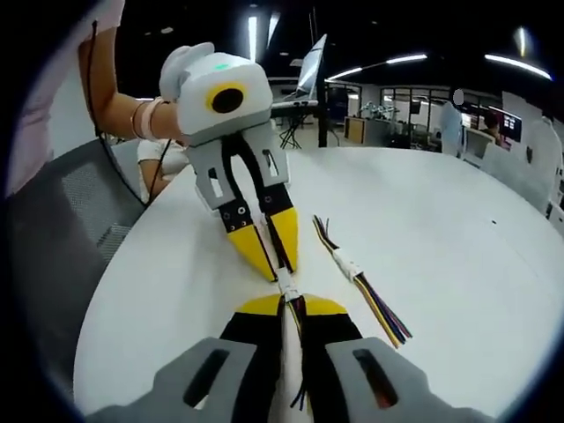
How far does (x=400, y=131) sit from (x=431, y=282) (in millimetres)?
5349

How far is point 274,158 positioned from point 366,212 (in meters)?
0.147

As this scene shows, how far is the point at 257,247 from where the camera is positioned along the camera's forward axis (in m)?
0.143

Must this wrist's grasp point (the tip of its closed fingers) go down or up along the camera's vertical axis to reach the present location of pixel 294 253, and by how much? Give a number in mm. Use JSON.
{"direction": "up", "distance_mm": 22}

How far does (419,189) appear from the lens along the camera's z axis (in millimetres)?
297

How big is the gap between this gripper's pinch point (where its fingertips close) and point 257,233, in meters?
0.056

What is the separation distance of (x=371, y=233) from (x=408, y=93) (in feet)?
21.033

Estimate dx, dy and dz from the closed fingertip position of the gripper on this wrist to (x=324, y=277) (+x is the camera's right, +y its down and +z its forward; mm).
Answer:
(20, -1, 21)

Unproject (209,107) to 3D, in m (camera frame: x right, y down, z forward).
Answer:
(-0.055, -0.074, 0.106)

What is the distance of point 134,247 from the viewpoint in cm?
18.1

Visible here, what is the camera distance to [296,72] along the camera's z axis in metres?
4.615

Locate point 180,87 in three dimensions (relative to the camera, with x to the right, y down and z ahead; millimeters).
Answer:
(-82, -95, 99)

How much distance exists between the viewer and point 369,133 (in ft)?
13.278

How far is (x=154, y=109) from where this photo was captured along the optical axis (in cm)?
16.4

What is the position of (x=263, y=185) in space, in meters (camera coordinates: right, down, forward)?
(-0.021, -0.023, 0.153)

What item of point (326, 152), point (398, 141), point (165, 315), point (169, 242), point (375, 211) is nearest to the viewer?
point (165, 315)

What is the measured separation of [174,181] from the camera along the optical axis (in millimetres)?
384

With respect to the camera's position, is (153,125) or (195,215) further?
(195,215)

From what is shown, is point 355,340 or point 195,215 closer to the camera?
point 355,340

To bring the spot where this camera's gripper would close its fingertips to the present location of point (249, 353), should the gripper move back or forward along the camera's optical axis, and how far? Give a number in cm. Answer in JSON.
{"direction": "back", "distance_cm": 7.6}

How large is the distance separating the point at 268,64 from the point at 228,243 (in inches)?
225.92

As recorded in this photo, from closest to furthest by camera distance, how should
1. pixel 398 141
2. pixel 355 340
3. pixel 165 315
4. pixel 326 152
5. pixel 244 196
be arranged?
pixel 355 340 → pixel 165 315 → pixel 244 196 → pixel 326 152 → pixel 398 141

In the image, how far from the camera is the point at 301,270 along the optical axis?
0.514 feet

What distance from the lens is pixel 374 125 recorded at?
13.010ft

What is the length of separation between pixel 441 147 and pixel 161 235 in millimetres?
4850

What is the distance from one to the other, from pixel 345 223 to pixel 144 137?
299 millimetres

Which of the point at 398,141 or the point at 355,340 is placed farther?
the point at 398,141
